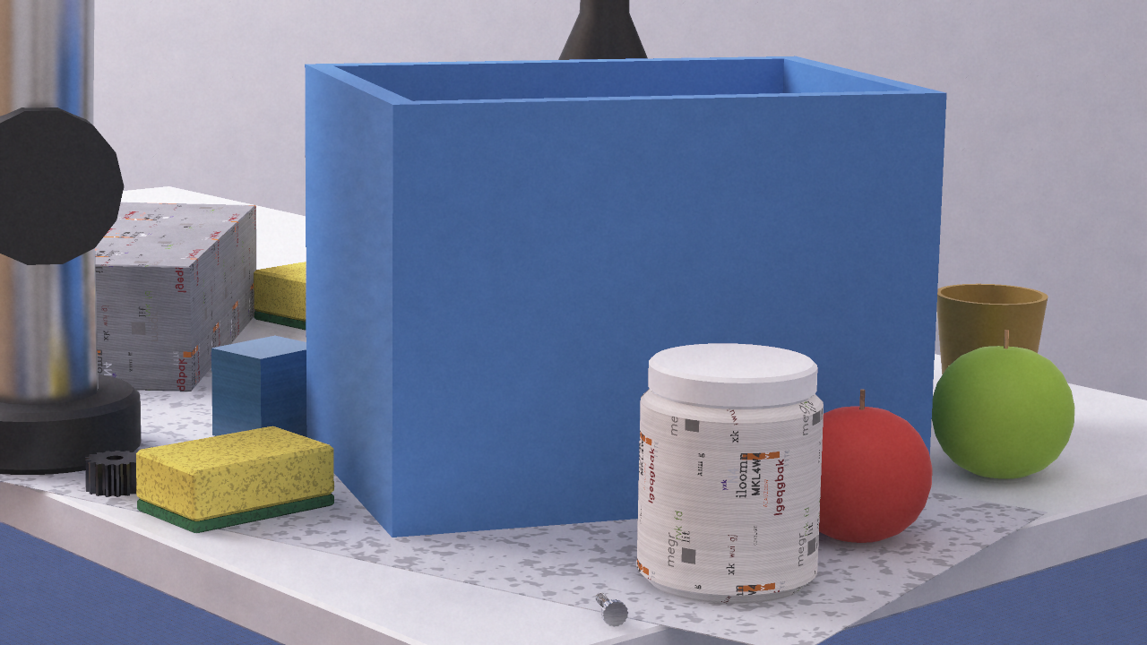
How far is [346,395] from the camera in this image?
4.438 feet

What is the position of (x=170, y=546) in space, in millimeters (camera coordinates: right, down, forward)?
(-202, 113, 1257)

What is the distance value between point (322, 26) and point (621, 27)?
2161mm

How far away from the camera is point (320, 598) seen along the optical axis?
1.172 meters

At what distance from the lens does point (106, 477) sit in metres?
1.333

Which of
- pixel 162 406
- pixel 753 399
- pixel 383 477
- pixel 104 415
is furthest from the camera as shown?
pixel 162 406

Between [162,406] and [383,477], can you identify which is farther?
[162,406]

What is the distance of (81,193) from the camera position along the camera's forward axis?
1.360 metres

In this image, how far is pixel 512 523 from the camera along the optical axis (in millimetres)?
1289

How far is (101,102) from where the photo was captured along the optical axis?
143.84 inches

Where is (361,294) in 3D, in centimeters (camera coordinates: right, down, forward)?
(-11.1, -1.5, 130.8)

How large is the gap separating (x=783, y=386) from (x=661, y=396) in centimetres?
5.8

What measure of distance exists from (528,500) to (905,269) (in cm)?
23.7

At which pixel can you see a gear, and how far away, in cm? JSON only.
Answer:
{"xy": [111, 473], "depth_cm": 133.5}

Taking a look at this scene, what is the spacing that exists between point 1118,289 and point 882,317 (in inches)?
108.37

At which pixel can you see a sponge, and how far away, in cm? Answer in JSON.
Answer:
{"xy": [235, 478], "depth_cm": 128.1}

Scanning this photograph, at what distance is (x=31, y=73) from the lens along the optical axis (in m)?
1.352

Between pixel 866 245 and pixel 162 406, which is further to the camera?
pixel 162 406

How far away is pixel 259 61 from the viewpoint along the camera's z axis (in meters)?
3.682
